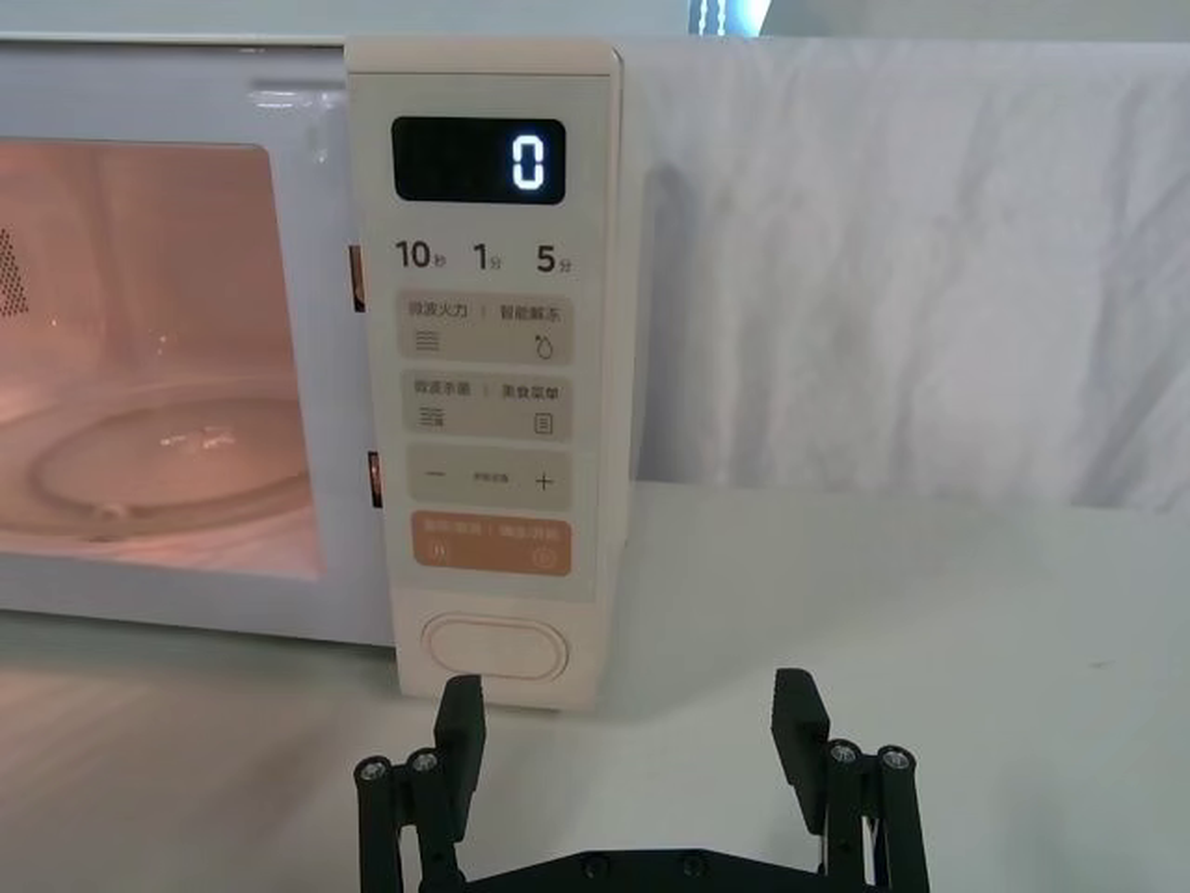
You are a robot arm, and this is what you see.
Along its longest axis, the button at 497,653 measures 6 cm.
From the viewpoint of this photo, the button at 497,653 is 29 cm away.
